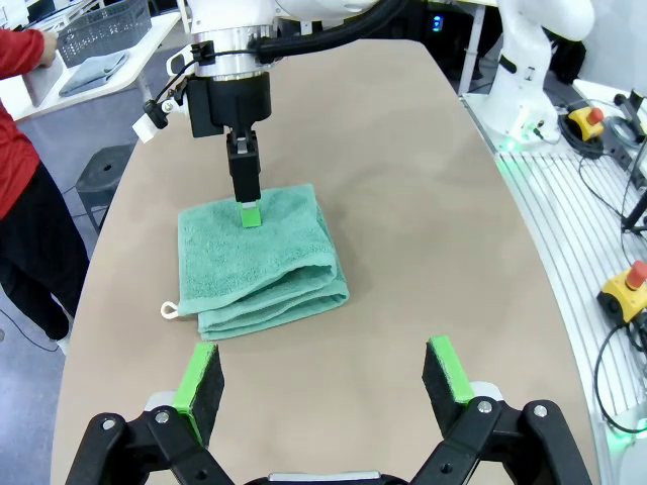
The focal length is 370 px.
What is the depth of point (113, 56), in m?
0.862
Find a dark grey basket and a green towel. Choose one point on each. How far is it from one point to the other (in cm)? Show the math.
Dark grey basket: at (111, 29), depth ≈ 83.9 cm
Green towel: at (270, 275), depth ≈ 37.1 cm
Difference across the image ≈ 91.0 cm
Depth difference = 83.9 - 37.1 = 46.8 cm
Total distance = √(difference across the image² + depth difference²) = √(91.0² + 46.8²) = 102.3 cm
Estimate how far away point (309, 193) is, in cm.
45.5
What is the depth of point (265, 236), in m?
0.418
